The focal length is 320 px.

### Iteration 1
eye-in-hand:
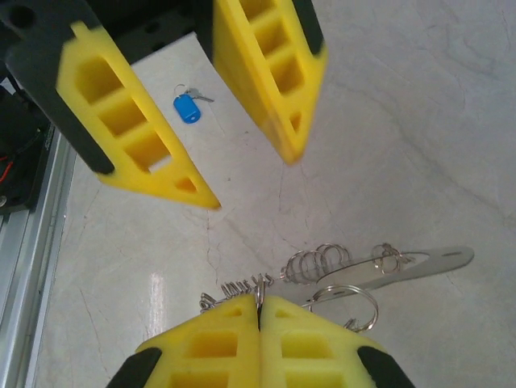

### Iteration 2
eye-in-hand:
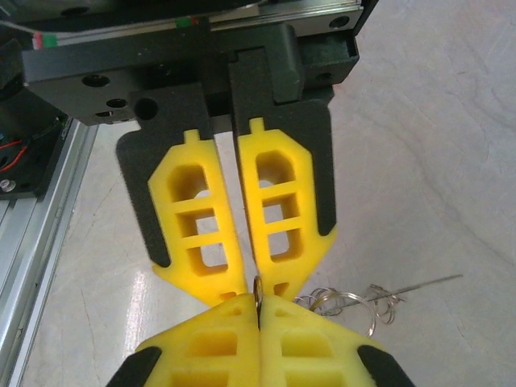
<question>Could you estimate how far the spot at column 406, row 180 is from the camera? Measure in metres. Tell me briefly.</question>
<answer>I'd estimate 0.307 m.</answer>
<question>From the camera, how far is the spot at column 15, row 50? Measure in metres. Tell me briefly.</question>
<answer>0.290 m from the camera.</answer>
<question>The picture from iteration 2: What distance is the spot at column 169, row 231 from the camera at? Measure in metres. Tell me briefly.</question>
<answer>That's 0.089 m.</answer>
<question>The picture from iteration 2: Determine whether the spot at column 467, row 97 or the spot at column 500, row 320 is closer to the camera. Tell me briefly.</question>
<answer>It's the spot at column 500, row 320.</answer>
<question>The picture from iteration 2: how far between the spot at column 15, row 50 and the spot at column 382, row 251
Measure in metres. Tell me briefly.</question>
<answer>approx 0.377 m</answer>
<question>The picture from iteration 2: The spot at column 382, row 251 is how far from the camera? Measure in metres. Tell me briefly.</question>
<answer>0.271 m.</answer>
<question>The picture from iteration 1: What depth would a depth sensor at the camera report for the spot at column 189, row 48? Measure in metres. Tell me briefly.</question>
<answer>About 0.434 m from the camera.</answer>
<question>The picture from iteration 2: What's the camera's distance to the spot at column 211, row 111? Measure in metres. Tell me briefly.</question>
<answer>0.114 m from the camera.</answer>
